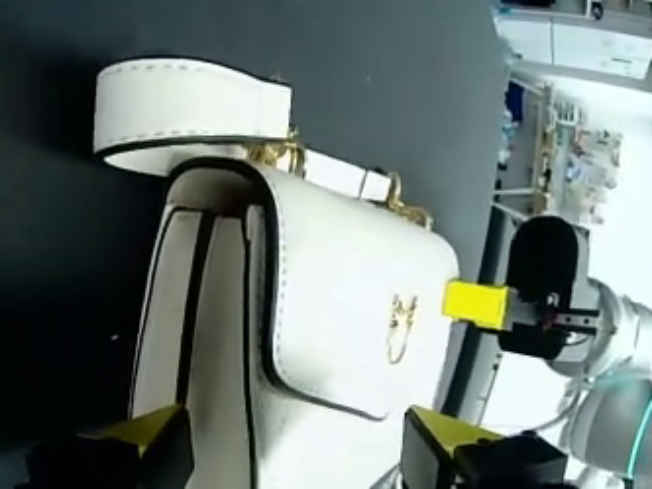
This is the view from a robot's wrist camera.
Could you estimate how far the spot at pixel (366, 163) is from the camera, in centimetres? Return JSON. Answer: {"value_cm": 24.7}
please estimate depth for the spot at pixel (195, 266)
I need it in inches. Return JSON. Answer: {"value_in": 4.7}
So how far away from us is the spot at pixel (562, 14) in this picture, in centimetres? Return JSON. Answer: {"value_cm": 291.4}
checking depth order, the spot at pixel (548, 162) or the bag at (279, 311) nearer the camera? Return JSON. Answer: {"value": "bag at (279, 311)"}
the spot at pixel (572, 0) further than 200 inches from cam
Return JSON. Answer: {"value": false}
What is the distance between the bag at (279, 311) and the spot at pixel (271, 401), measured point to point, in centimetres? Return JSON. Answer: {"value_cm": 2.7}
